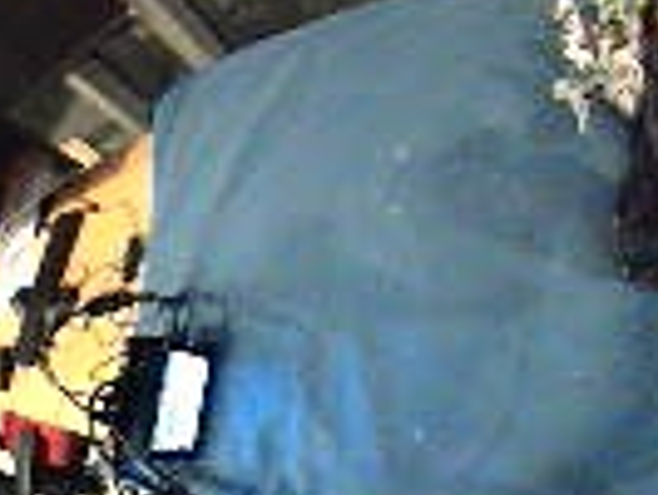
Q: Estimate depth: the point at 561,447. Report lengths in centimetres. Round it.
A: 29cm
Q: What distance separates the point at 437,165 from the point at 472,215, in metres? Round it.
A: 0.07m
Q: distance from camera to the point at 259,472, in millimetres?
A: 360mm
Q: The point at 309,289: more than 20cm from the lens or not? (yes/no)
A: yes
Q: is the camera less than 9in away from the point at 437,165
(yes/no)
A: no
